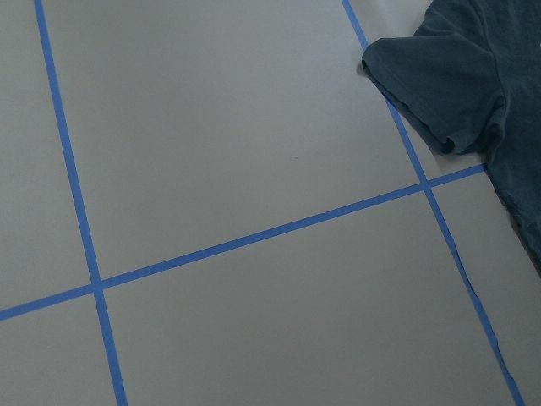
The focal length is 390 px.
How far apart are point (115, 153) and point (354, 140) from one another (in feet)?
0.958

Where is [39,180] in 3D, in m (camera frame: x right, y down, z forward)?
(-0.266, -0.028, 0.451)

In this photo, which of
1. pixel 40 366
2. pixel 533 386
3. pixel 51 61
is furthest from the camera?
pixel 51 61

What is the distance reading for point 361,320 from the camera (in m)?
0.440

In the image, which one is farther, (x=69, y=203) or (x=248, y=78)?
(x=248, y=78)

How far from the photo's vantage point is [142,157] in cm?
46.8

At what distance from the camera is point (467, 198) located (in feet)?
1.600

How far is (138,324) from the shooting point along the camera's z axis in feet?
1.380

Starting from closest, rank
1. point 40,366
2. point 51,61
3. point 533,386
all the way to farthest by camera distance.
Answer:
point 40,366 < point 533,386 < point 51,61

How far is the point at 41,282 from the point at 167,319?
14.2 centimetres

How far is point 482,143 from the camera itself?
19.75 inches

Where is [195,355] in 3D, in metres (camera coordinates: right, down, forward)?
(-0.080, 0.159, 0.417)

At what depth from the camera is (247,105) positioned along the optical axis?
49.6cm

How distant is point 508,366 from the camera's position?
43.9 cm

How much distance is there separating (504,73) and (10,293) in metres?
0.664

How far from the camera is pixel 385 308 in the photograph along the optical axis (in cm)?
44.5

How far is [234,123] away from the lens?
1.602 feet

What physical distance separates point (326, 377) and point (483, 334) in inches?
7.41

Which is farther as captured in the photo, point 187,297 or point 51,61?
point 51,61

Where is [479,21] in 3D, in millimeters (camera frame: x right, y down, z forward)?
(292, -257, 547)

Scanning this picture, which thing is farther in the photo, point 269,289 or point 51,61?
point 51,61

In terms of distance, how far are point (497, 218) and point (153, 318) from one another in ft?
1.389

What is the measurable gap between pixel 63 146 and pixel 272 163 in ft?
0.813
